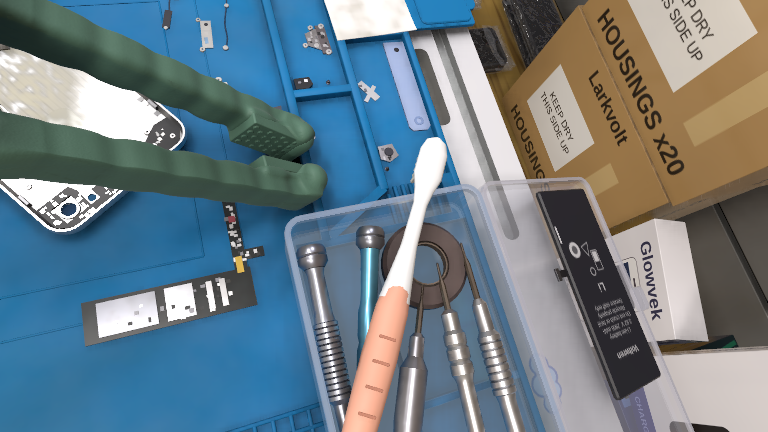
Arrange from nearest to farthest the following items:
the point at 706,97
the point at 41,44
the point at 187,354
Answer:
the point at 41,44
the point at 187,354
the point at 706,97

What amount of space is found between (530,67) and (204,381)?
1.838ft

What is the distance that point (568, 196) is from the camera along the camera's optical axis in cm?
27.5

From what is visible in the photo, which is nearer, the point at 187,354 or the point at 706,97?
the point at 187,354

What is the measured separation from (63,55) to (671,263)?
0.49 meters

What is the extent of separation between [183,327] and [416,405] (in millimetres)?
111

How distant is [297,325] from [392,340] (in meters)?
0.06

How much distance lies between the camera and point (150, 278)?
0.21 metres

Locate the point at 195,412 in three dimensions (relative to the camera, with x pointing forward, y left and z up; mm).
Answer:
(199, 82, -86)

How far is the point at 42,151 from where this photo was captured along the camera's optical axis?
0.403 feet

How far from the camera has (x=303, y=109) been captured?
0.26 meters

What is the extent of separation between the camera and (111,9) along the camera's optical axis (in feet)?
0.83

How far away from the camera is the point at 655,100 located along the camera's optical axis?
1.459ft

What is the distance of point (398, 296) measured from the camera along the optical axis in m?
0.19

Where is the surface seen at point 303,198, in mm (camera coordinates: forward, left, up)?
(217, 38, 8)

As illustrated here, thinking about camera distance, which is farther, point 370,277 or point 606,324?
point 606,324

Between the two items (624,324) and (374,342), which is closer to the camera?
(374,342)

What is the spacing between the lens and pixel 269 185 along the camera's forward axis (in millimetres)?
196

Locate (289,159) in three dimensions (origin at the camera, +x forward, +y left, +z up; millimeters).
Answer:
(238, 49, 29)

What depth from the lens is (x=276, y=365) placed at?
0.21 metres

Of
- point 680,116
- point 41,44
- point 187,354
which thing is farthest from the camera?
point 680,116

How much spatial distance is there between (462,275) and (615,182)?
35.7 centimetres

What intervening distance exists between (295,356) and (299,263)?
44 millimetres
